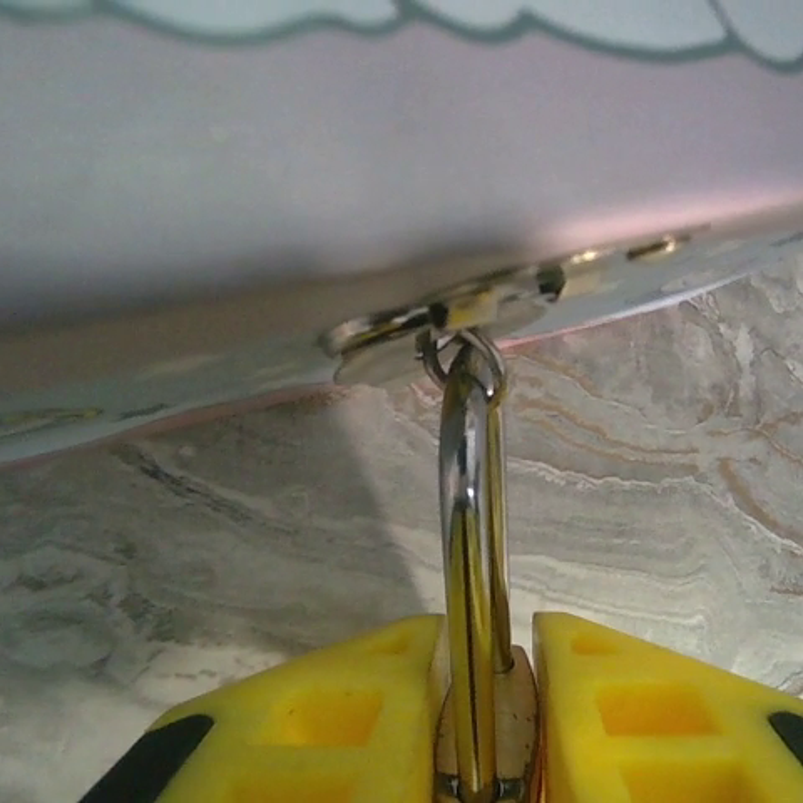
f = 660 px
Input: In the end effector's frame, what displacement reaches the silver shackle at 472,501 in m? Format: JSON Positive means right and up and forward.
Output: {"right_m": -0.001, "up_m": 0.038, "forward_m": -0.019}
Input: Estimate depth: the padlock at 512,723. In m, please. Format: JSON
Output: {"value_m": 0.067}
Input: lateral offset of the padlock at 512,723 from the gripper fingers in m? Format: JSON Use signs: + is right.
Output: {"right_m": 0.003}
